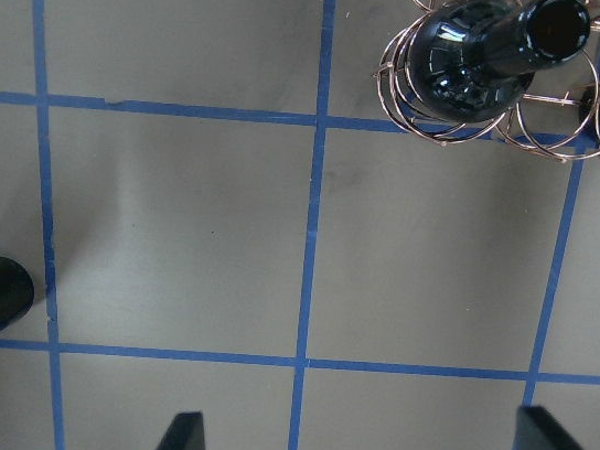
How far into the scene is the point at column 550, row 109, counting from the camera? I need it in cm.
44.6 cm
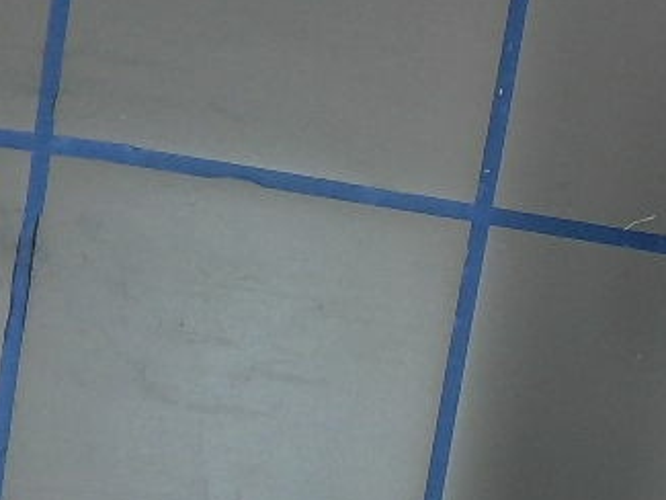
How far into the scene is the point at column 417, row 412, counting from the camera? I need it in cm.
52.0 cm
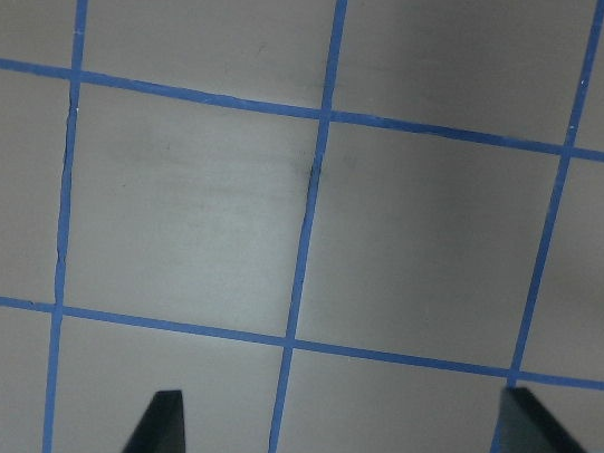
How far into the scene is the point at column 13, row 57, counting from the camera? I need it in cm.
48.4 cm
